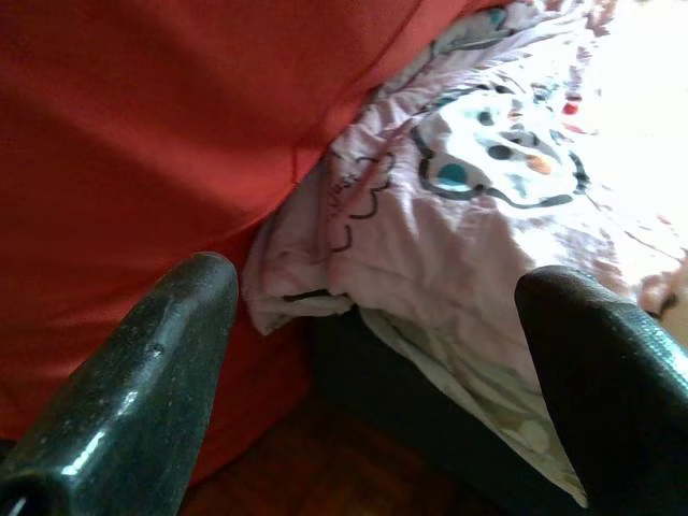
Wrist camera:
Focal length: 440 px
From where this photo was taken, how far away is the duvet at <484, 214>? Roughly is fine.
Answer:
37 cm
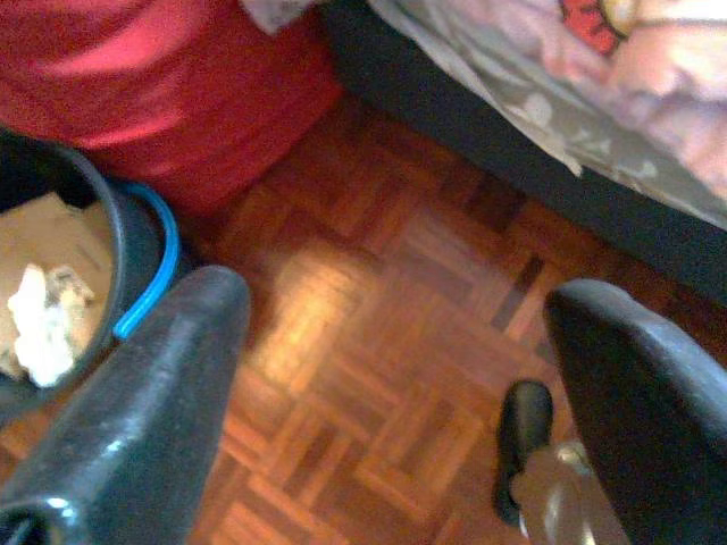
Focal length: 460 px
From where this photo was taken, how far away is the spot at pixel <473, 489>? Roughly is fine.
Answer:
64 cm
